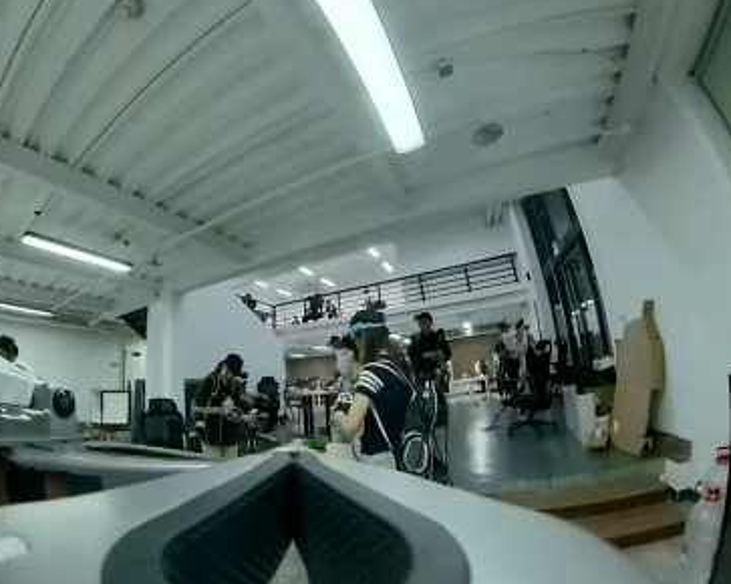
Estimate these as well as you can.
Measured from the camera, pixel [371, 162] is 2.22 m away.
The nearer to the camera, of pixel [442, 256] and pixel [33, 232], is pixel [33, 232].
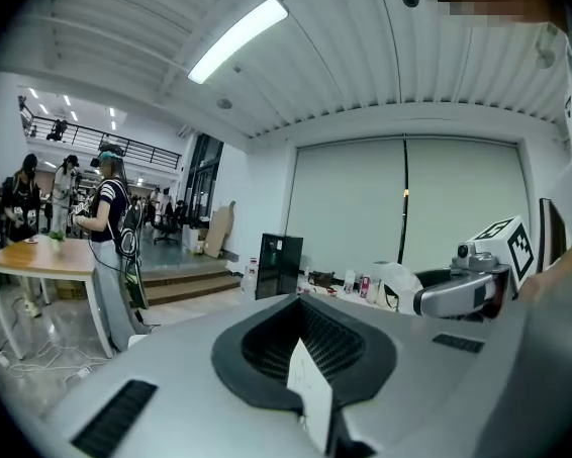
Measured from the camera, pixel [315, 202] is 2.39 m away.
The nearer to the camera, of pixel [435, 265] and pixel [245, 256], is pixel [435, 265].
